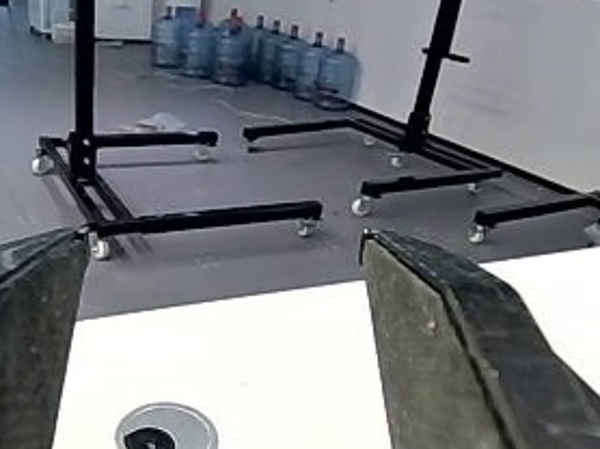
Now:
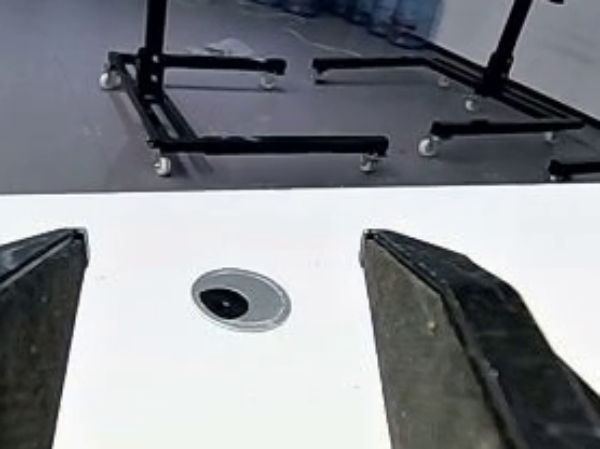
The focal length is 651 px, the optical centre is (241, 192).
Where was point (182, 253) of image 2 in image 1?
[107, 391]
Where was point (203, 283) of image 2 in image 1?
[129, 424]
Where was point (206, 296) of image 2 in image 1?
[131, 440]
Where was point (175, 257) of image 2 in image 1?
[100, 396]
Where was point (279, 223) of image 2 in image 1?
[205, 342]
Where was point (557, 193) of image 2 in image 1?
hidden
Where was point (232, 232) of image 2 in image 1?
[157, 358]
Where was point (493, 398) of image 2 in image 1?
on the gripper
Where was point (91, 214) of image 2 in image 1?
hidden
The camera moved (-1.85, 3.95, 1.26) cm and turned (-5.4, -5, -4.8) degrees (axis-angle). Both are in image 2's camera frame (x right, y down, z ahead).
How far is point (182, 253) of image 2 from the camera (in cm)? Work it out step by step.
Same point in image 1: (107, 391)
Lens distortion: small
Corrected for the turn = (107, 391) rotated by (5.4, 5, 4.8) degrees = (155, 314)
Shift in y = 314 − 253 = 61 px
Pixels from centre = 314 − 192 = 122 px
Depth = (focal length × move down − pixels from centre × move ahead) / shift = (651 × 3.95 − 122 × 1.26) / 61 = (2571.45 − 153.72) / 61 = 2417.73 / 61 = 39.6 cm
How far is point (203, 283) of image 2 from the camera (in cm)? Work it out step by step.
Same point in image 1: (129, 424)
Lens distortion: small
Corrected for the turn = (129, 424) rotated by (5.4, 5, 4.8) degrees = (173, 347)
Shift in y = 347 − 283 = 64 px
Pixels from centre = 347 − 192 = 155 px
Depth = (focal length × move down − pixels from centre × move ahead) / shift = (651 × 3.95 − 155 × 1.26) / 64 = (2571.45 − 195.3) / 64 = 2376.15 / 64 = 37.1 cm
